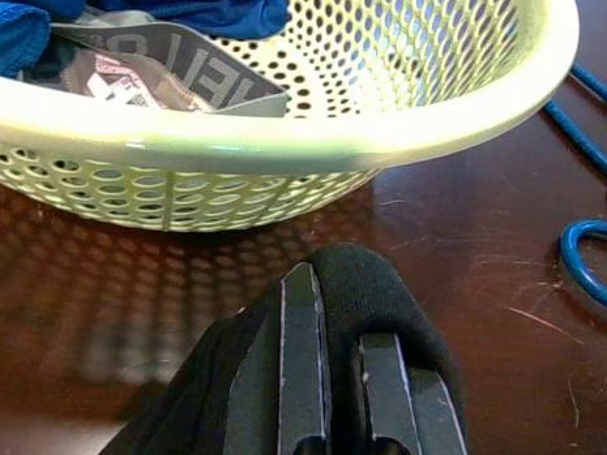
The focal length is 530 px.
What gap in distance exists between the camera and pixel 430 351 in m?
0.08

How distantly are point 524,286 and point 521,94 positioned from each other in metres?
0.12

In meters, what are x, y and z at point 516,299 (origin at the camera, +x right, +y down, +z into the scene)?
(0.089, 0.030, 0.229)

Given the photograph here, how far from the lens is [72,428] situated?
0.15 meters

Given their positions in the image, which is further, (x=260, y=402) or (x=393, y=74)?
(x=393, y=74)

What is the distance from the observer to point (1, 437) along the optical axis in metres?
0.15

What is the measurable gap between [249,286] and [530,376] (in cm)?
11.2

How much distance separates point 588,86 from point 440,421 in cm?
36.2

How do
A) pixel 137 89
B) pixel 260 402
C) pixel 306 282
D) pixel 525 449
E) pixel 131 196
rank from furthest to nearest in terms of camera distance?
1. pixel 137 89
2. pixel 525 449
3. pixel 131 196
4. pixel 306 282
5. pixel 260 402

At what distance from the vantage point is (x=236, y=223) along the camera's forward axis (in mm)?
191

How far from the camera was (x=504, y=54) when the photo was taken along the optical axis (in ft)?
0.62

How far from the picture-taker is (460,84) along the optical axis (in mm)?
221

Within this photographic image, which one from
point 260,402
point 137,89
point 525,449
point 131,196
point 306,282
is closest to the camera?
point 260,402

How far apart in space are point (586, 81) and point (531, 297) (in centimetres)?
20.4

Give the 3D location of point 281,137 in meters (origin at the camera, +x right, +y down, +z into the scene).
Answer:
(-0.004, -0.017, 0.103)

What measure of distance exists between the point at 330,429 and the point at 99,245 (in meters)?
0.15

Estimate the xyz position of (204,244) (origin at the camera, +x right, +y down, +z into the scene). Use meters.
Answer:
(-0.039, 0.007, 0.209)

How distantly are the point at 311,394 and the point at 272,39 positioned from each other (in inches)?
10.65

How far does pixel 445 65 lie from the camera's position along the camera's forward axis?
0.24m

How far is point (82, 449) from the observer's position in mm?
152

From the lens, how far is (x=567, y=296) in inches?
9.34

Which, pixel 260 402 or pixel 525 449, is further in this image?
pixel 525 449
